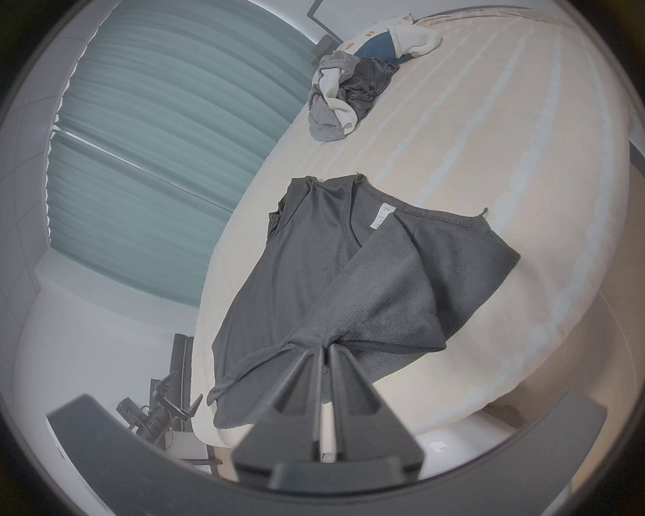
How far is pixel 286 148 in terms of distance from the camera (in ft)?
2.36

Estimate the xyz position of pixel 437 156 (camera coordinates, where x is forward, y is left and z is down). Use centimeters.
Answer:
(15.4, -12.8, -11.2)

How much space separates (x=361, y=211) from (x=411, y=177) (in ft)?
0.24

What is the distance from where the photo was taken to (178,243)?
1.52 m

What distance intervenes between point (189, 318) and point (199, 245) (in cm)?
112.9

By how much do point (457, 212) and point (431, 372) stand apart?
0.432 feet

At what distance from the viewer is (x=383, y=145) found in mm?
228

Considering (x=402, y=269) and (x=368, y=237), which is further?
(x=368, y=237)

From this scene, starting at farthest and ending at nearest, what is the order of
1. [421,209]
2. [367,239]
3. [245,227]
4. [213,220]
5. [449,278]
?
[213,220]
[245,227]
[367,239]
[421,209]
[449,278]

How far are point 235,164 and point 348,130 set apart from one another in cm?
141.8

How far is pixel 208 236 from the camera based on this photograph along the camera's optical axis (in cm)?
162.4

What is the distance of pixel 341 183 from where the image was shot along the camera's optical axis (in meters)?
0.26

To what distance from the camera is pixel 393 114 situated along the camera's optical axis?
235 mm

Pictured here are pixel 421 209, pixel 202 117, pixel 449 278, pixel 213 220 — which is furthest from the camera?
pixel 213 220

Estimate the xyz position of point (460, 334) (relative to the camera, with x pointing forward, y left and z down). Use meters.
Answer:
(0.097, -0.099, 0.054)

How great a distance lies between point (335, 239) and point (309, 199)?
0.13 meters

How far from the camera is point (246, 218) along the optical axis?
752 mm

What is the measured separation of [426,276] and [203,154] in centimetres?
174.8

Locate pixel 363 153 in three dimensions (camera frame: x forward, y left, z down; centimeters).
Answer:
(25.6, -6.9, -17.2)

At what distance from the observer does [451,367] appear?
3.70 inches

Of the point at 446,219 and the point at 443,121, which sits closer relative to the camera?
the point at 446,219

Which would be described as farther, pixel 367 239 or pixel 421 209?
pixel 367 239

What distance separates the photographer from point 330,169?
1.040 feet
